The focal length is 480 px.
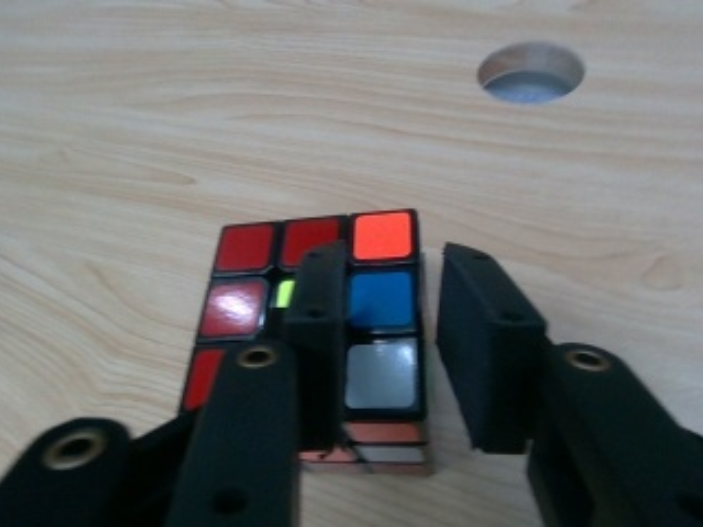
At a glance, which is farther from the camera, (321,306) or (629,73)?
(629,73)

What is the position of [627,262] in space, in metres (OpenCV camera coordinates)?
(0.097, 0.000, 0.168)

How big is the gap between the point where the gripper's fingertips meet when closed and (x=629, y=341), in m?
0.092

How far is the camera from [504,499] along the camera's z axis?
0.134m

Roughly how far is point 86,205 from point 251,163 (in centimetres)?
8.9

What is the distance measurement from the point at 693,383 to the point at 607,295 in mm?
35

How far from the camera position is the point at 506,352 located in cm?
7.5

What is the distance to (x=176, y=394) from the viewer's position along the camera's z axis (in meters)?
0.171

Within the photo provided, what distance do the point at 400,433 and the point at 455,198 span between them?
0.414 feet

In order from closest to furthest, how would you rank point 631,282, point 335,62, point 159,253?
point 631,282 < point 159,253 < point 335,62

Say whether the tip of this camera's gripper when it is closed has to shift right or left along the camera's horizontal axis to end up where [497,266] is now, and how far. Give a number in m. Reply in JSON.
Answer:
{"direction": "right", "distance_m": 0.021}

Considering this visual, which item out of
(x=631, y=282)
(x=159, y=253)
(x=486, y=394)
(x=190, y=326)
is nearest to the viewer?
(x=486, y=394)

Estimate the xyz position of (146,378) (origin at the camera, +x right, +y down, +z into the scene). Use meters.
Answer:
(-0.077, 0.043, 0.177)

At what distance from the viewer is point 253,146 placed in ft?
0.797

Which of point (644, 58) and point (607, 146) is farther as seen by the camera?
point (644, 58)

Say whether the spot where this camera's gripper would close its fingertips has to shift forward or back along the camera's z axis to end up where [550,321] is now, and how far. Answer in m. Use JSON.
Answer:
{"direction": "forward", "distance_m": 0.048}

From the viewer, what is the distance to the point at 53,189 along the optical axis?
25.5 cm

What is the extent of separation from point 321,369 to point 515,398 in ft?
0.104

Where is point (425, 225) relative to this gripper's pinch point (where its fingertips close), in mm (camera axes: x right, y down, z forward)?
(22, -22, 81)

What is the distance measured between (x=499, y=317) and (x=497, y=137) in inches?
6.24

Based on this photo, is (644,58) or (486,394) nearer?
(486,394)

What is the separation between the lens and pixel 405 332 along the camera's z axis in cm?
9.5

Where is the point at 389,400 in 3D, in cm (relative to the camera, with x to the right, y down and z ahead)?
(0.7, 2.5, 8.9)

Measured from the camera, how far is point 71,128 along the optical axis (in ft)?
0.939

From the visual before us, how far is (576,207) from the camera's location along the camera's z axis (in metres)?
0.185

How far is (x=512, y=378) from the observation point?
0.251 feet

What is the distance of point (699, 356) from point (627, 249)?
0.043 m
